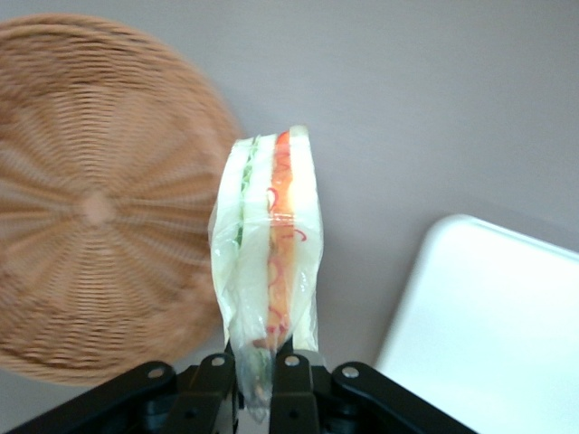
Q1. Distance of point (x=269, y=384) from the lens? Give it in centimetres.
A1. Maybe 12.6 cm.

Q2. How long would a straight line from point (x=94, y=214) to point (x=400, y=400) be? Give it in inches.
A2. Looks like 12.1 in.

